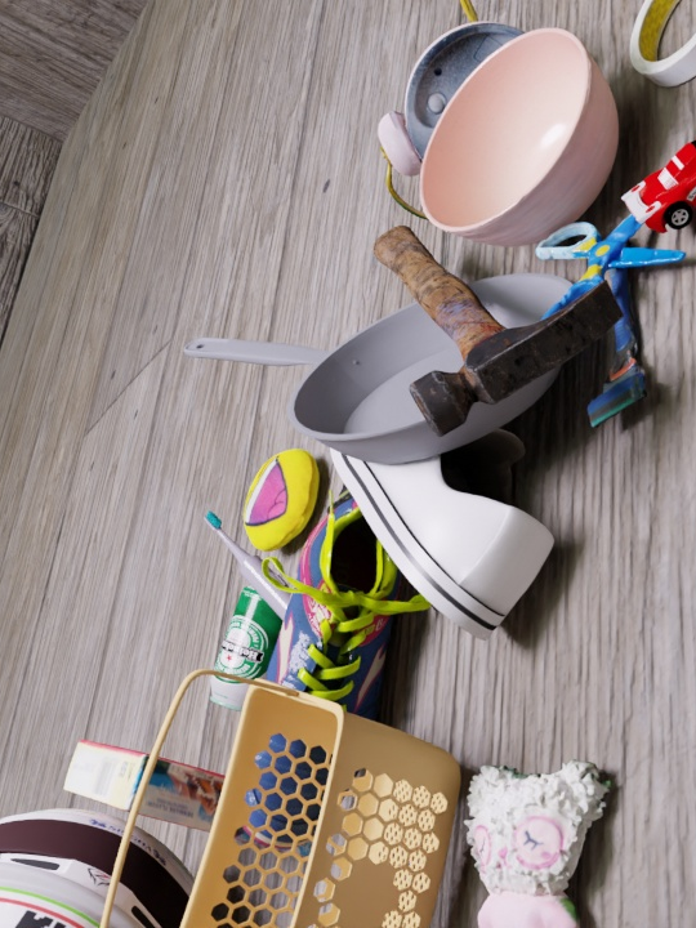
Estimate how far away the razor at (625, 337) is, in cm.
70.9
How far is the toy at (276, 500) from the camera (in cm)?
102.6
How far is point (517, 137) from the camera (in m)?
0.76
